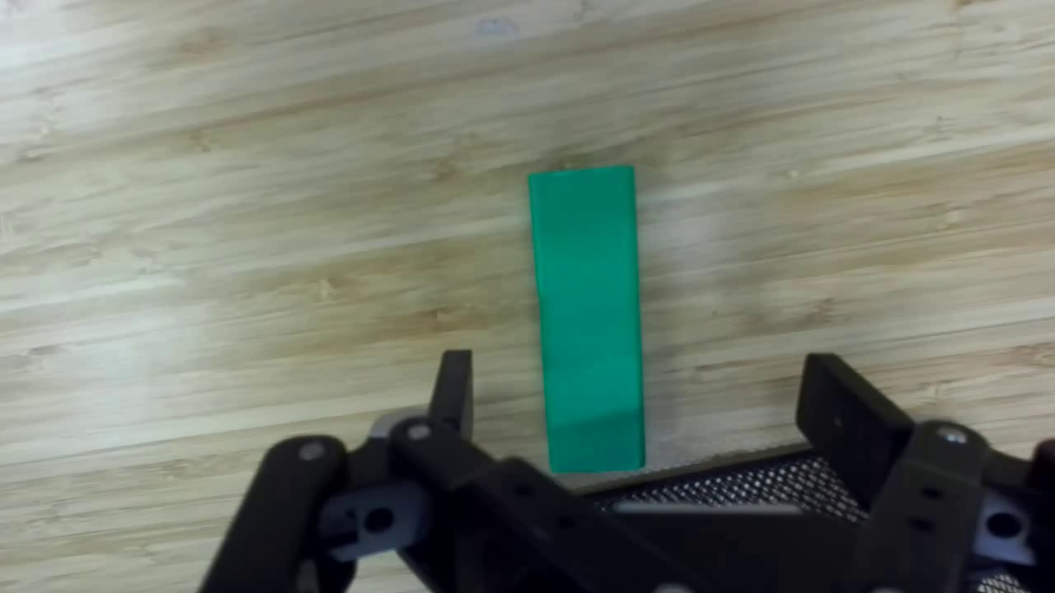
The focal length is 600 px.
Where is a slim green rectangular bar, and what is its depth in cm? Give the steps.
Location: (583, 217)
Edges: (580, 169), (599, 470)
Apparent size = sqrt((599 - 580)^2 + (470 - 169)^2) = 302 px
Actual size: about 8.7 cm
Depth = focal length * actual size / apparent size = 600 * 8.7 / 302 = 17.3 cm
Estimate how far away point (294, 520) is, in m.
0.090
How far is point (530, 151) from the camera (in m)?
0.177
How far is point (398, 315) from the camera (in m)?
0.190
